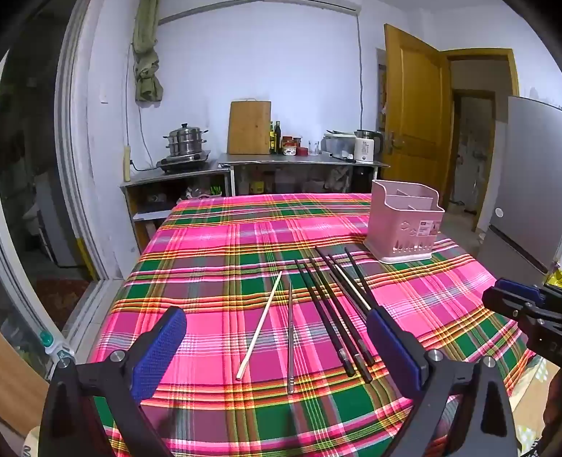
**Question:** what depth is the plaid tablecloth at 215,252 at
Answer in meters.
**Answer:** roughly 0.42m

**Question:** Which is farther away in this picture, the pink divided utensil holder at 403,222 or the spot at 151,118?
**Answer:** the spot at 151,118

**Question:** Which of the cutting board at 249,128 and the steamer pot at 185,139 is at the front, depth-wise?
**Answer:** the steamer pot

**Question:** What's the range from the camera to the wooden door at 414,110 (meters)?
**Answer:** roughly 1.40m

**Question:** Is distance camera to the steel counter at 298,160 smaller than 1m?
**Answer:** no

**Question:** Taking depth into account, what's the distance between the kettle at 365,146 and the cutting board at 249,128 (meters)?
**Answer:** roughly 0.87m

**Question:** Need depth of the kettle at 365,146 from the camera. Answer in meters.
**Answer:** roughly 1.40m

